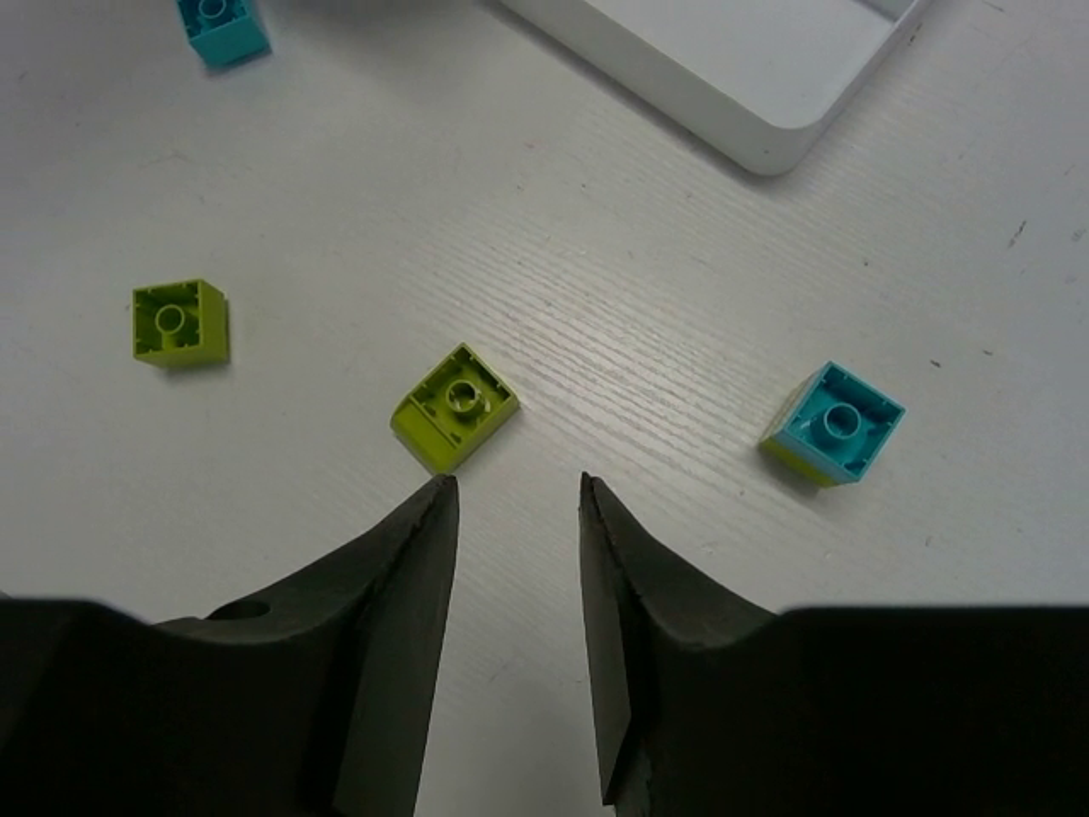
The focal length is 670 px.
Question: If the robot was trying to centre the white tray @ (754, 75), did its aim overshoot to the right?
Answer: no

Question: Laying a cloth over one half of the frame, left or right, which half leaves the part of the white tray @ (754, 75) uncovered?
Answer: left

